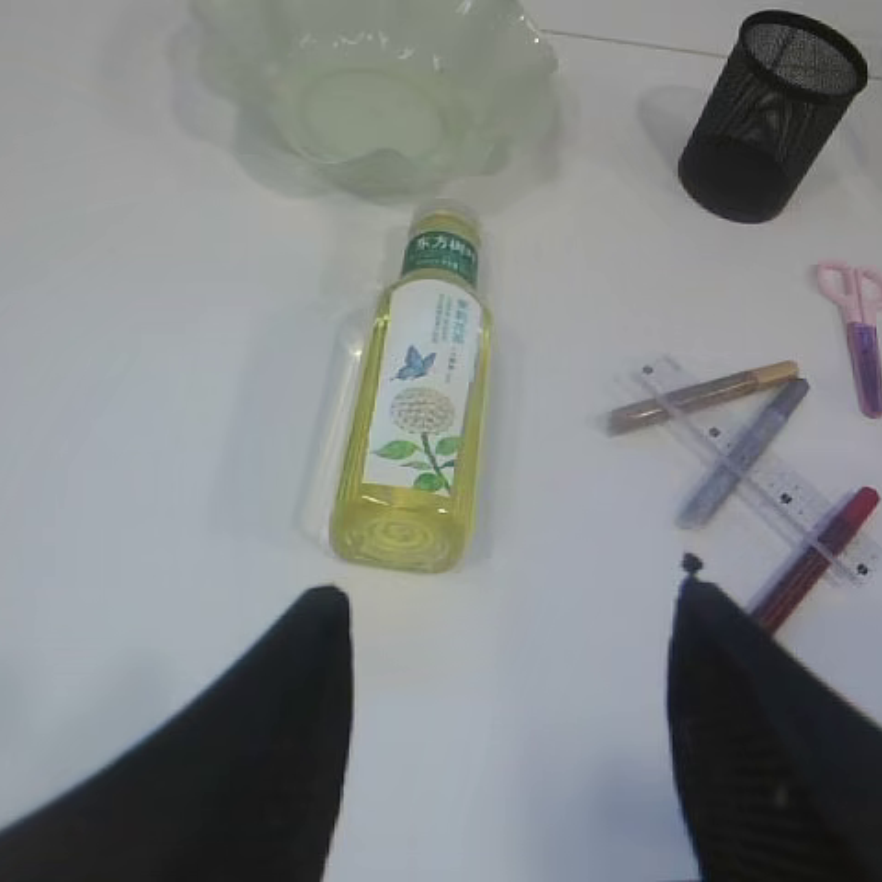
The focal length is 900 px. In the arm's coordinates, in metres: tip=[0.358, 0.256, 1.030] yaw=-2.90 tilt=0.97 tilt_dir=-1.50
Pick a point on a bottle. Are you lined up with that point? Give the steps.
Bottle: at (407, 500)
Going straight down, the gripper lands: below the picture
Offset right in the picture ≈ 0.012 m
Offset up in the picture ≈ 0.133 m
Picture right, in the arm's axes = (cos(yaw), sin(yaw)) = (cos(-2.90), sin(-2.90)) = (-0.971, -0.239)
Picture up, in the arm's axes = (-sin(yaw), cos(yaw)) = (0.239, -0.971)
Move = offset right * picture right + offset up * picture up = 0.012 * (-0.971, -0.239) + 0.133 * (0.239, -0.971) = (0.020, -0.132) m
Target = tip + move = (0.358, 0.256) + (0.020, -0.132) = (0.378, 0.124) m
Length of the move = sqrt(0.020^2 + (-0.132)^2) = 0.134 m
Lined up (within 0.02 m)? 0.134 >= 0.02, so no
